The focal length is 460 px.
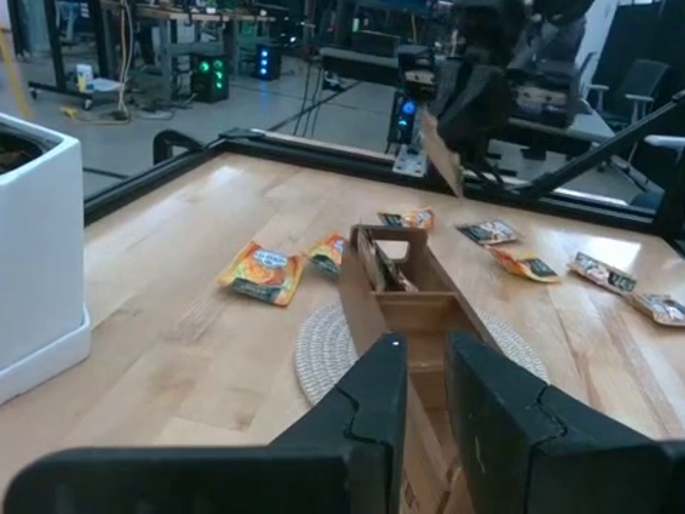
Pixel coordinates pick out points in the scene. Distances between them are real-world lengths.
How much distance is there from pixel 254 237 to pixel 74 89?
3847mm

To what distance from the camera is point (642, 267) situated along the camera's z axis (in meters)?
0.574

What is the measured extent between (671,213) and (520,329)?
40.2 centimetres

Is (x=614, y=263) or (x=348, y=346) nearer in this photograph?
(x=348, y=346)

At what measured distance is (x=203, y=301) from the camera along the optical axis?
400 mm

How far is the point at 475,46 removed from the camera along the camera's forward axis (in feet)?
1.368

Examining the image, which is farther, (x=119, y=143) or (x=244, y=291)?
(x=119, y=143)

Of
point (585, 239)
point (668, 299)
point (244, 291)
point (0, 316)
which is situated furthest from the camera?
point (585, 239)

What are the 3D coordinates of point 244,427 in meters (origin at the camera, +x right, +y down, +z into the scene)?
(-0.060, 0.106, 0.290)

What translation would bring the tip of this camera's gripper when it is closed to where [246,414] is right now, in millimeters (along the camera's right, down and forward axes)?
(-80, 81, 191)

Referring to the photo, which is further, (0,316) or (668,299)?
(668,299)

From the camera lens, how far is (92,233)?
18.79 inches

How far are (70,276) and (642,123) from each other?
73.3cm

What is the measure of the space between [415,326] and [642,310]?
293 mm

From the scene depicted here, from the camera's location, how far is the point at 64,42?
3.864m

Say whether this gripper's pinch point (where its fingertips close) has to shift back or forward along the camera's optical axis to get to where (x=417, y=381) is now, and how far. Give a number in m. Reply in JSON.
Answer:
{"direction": "forward", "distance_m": 0.178}

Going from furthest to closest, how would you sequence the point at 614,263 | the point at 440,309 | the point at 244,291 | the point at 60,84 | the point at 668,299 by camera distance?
the point at 60,84 → the point at 614,263 → the point at 668,299 → the point at 244,291 → the point at 440,309

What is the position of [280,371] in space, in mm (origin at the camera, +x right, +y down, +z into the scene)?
(-44, 83, 337)

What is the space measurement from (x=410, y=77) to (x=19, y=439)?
1.426ft

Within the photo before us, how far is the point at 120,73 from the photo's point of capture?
11.952 ft

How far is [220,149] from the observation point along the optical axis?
75.1 centimetres

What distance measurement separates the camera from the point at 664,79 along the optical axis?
297.5 cm

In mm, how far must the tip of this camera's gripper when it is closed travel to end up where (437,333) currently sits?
262

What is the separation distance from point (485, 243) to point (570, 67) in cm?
25.0

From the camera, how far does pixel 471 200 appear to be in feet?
2.345

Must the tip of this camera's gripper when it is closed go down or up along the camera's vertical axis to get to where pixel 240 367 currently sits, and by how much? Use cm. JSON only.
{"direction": "down", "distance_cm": 5.9}

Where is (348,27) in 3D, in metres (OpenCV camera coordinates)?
(0.019, -0.591, 1.195)
